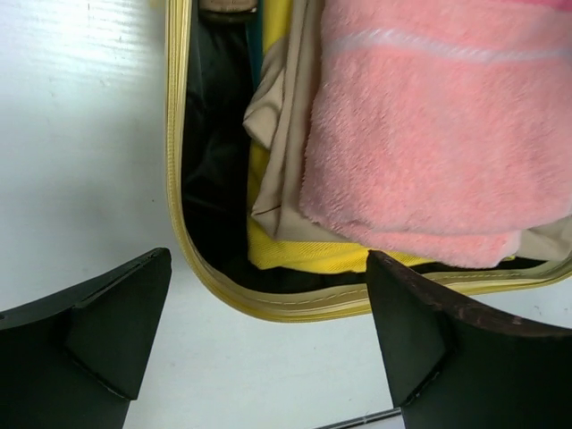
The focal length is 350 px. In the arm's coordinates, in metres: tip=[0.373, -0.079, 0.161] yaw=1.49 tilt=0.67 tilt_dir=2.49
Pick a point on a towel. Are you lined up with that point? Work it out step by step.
Towel: pixel (440, 149)
Where the gripper would land if lowered straight down: (210, 194)
Error right in the picture ≈ 0.089 m
Error up in the picture ≈ 0.040 m
Picture right, in the arm's axes = (cos(yaw), sin(yaw)) = (cos(1.49), sin(1.49)) = (0.081, 0.997)
Picture up, in the arm's axes = (-sin(yaw), cos(yaw)) = (-0.997, 0.081)
Move = error right × picture right + error up × picture up = 0.089 × (0.081, 0.997) + 0.040 × (-0.997, 0.081) = (-0.033, 0.092) m
New position = tip + move = (0.373, -0.079) + (-0.033, 0.092) = (0.340, 0.013) m
Distance to move = √((-0.033)² + 0.092²) = 0.098 m
Lined up (within 0.02 m)? 0.098 ≥ 0.02, so no
